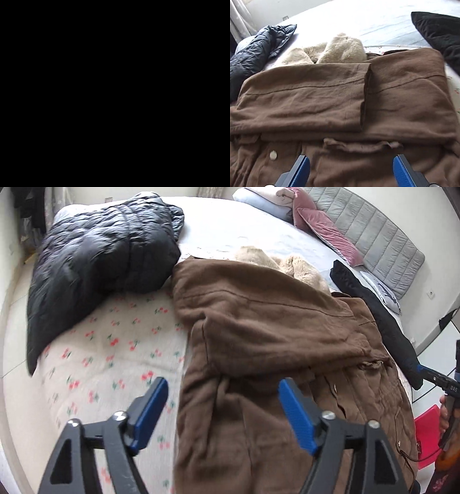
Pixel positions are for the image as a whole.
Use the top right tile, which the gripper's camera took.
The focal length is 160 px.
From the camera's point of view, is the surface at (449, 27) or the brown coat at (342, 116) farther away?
The surface at (449, 27) is farther.

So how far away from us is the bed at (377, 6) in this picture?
It's 85.2 centimetres away.

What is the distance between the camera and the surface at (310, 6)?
Estimated at 228.5 centimetres.

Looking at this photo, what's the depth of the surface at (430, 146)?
Estimated at 21.1 centimetres.

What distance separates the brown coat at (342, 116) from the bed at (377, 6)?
Straight line: 85.1 centimetres.

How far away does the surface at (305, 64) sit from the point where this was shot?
The camera is 39.7 centimetres from the surface at (305, 64).

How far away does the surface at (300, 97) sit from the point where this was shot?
Its depth is about 34.1 centimetres.

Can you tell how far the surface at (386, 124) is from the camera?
Estimated at 24.9 centimetres.

